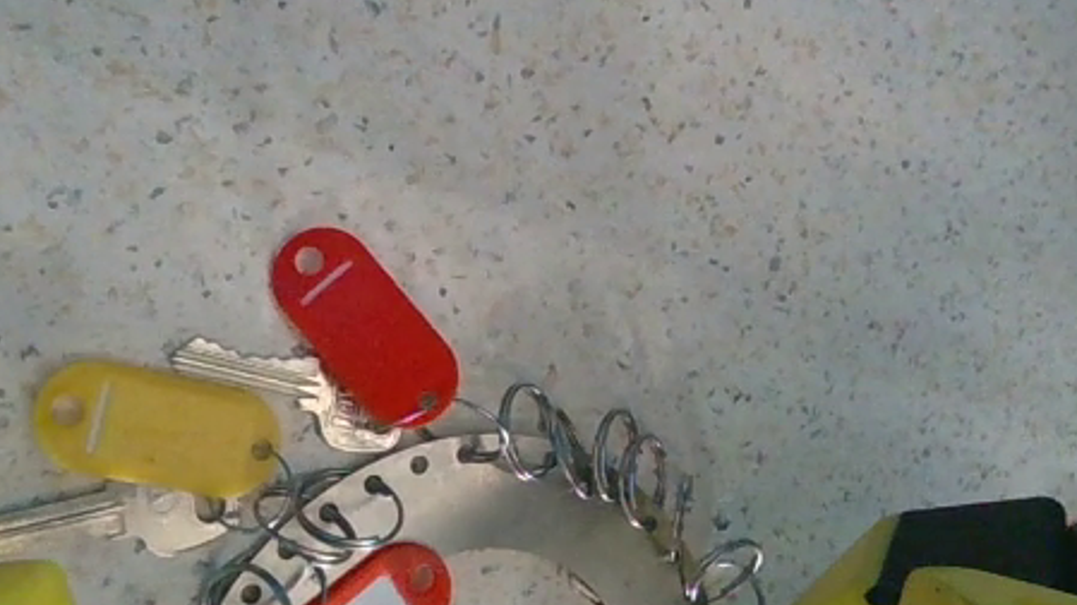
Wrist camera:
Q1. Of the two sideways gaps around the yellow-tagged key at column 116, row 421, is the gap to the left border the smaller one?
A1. yes

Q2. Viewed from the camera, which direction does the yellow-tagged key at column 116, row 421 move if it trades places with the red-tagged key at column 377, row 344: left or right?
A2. right

